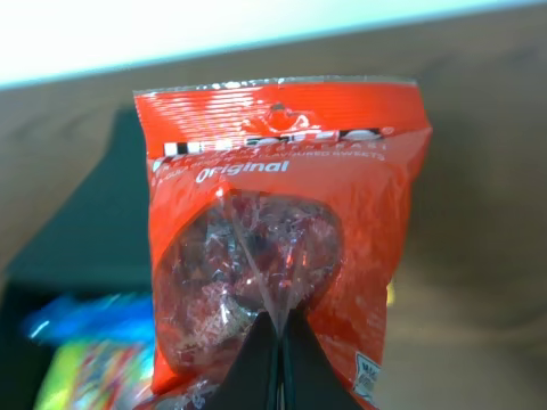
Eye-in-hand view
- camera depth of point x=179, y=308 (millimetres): 111
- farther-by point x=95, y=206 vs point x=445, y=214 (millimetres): 51
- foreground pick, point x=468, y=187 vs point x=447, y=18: point x=468, y=187
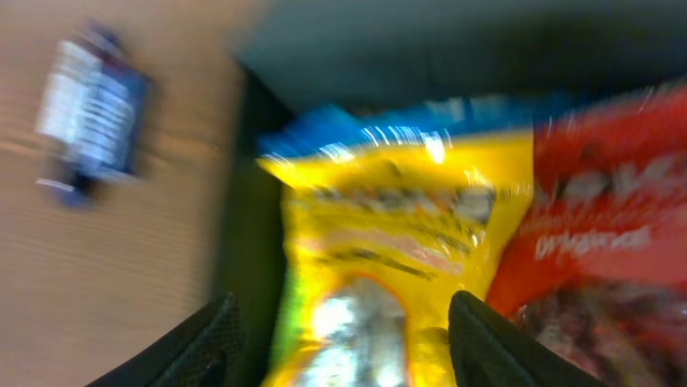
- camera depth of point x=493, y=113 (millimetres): 145
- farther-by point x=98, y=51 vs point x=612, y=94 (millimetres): 132
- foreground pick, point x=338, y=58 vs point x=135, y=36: point x=338, y=58
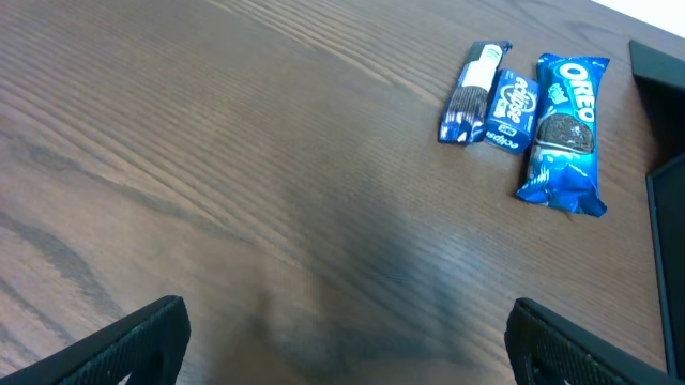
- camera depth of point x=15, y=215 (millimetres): 186
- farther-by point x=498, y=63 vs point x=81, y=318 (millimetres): 136
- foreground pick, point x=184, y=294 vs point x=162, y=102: point x=184, y=294
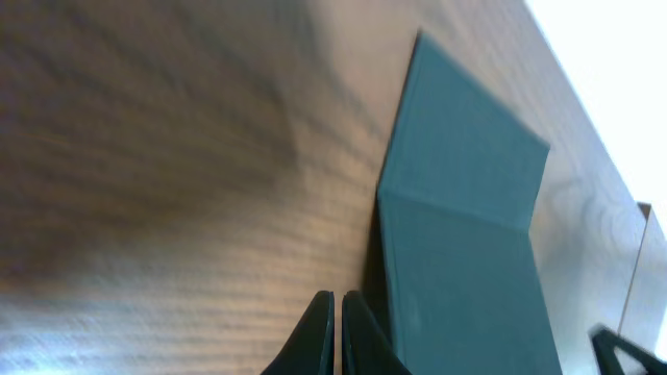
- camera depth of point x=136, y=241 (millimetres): 99
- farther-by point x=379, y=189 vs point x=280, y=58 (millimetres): 42
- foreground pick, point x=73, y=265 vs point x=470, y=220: point x=73, y=265
